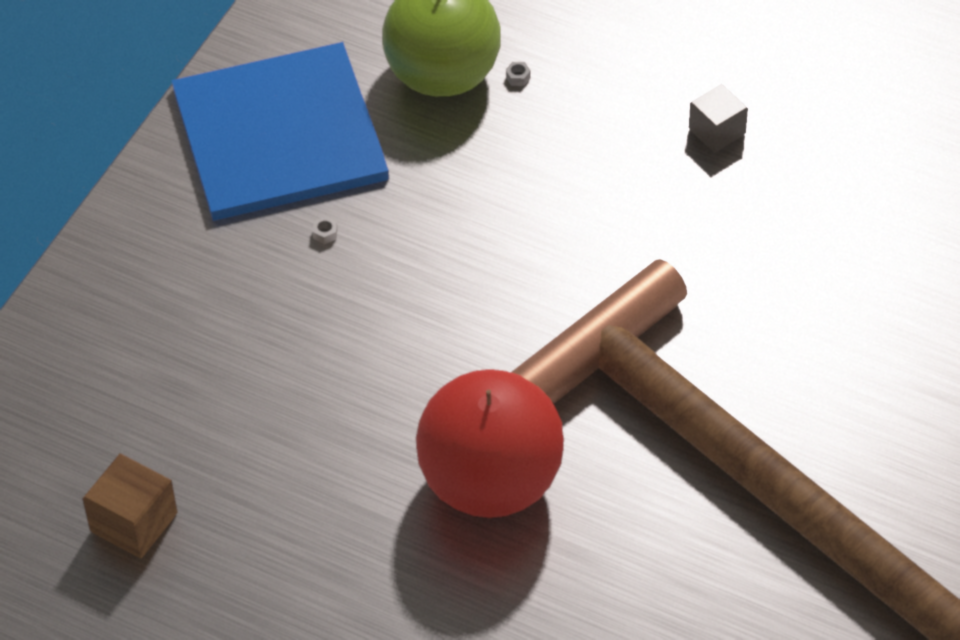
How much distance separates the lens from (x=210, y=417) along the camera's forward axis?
1.506 metres

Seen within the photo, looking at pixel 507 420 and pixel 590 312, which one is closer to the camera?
pixel 507 420

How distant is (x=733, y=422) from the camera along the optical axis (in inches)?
57.82

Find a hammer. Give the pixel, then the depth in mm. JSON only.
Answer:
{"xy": [732, 442], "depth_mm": 1461}

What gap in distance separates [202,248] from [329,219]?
0.235ft

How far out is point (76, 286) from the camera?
1.560 m

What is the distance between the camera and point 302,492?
4.844 feet

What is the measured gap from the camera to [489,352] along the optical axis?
152.8 cm

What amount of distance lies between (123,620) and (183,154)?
0.305 metres

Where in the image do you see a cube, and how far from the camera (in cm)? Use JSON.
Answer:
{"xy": [130, 505], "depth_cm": 143.5}

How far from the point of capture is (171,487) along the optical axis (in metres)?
1.448

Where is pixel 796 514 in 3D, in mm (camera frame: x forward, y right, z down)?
(1440, 159, 98)

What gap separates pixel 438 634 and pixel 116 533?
0.563ft

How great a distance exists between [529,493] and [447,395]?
2.51 inches

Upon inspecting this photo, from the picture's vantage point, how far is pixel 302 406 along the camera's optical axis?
1.509 metres

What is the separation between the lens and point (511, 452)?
1.416 meters

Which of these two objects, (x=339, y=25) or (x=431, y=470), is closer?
(x=431, y=470)

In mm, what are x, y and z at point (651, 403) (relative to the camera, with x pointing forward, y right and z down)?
(1487, 89, 43)

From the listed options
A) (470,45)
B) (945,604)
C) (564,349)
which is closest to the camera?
(945,604)
